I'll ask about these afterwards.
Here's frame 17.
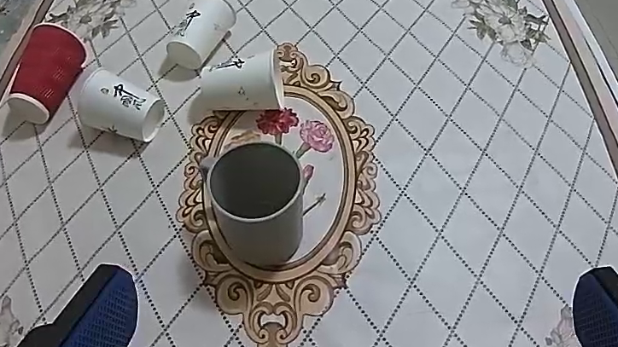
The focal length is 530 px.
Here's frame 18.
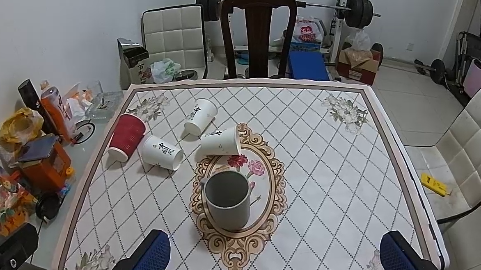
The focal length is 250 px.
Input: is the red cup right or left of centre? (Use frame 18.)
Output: left
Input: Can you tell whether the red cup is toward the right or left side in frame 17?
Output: left
